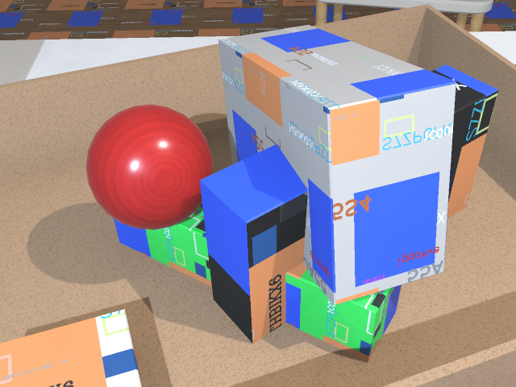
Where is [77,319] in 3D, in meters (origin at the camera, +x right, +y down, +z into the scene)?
(-0.104, 0.073, 0.347)

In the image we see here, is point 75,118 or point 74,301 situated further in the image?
point 75,118

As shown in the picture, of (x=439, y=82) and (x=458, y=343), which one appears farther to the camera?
(x=458, y=343)

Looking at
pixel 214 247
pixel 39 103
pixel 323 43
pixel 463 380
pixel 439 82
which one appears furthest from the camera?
pixel 39 103

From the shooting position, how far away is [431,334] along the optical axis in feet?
1.095

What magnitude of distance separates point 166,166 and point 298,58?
3.58 inches

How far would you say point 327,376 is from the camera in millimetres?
315

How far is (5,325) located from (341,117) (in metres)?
0.231

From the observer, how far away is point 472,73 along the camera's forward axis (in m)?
0.453

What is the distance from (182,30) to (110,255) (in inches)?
83.33

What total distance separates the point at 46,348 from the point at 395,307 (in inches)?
7.37

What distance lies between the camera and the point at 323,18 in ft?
5.037

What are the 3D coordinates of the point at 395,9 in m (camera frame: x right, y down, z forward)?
(0.566, -0.759, 2.475)

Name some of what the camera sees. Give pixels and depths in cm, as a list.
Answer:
- box (349, 151): 25.6 cm

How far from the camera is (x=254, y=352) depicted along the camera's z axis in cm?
32.7

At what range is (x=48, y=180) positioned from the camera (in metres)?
0.445

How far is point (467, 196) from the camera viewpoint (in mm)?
403

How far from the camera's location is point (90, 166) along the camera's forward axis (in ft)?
1.012
